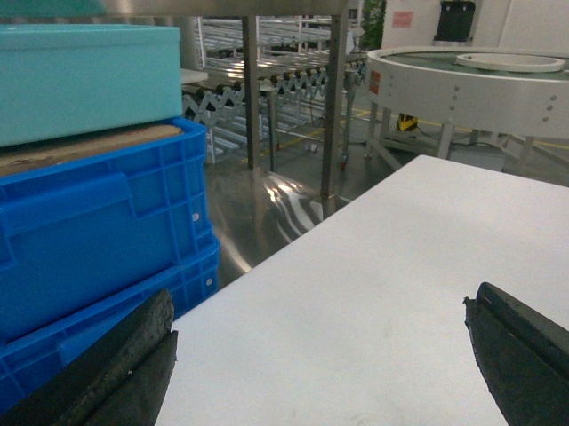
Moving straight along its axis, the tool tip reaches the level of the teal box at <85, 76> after 0.32 metres.
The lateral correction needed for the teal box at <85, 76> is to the left.
